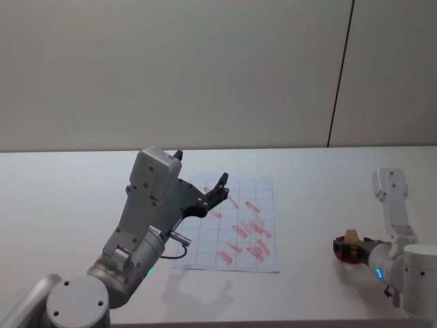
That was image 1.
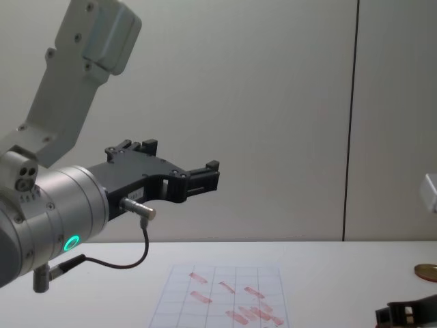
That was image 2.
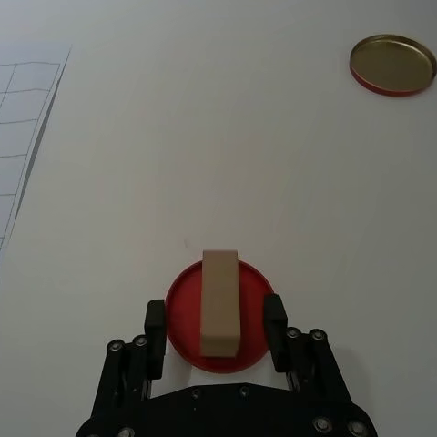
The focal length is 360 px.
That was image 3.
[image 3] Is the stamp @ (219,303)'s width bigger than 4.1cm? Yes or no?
no

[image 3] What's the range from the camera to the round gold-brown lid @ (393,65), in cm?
26.6cm

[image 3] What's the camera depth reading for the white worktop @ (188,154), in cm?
24.8cm

